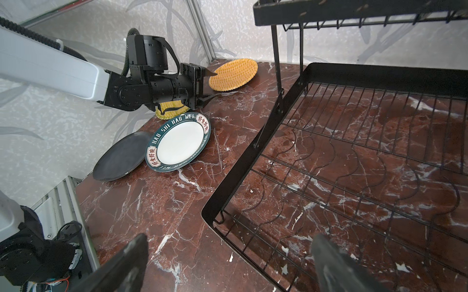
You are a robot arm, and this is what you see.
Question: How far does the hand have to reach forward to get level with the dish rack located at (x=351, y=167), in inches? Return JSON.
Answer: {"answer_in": 7.4}

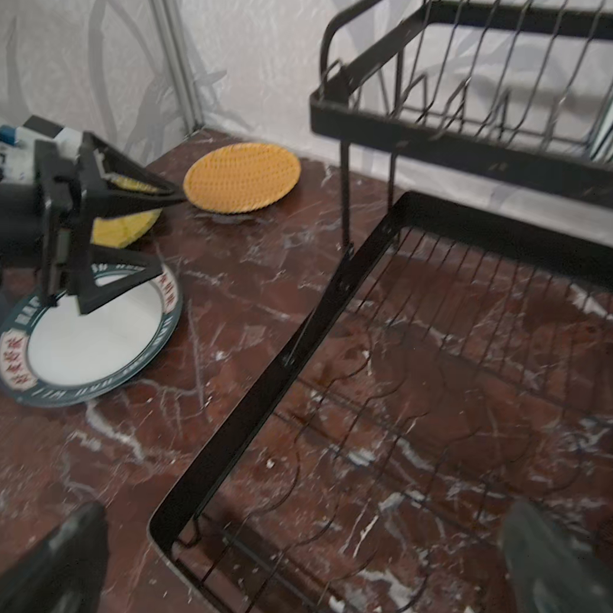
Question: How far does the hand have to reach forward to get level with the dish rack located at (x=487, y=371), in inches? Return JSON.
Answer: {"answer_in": 9.9}

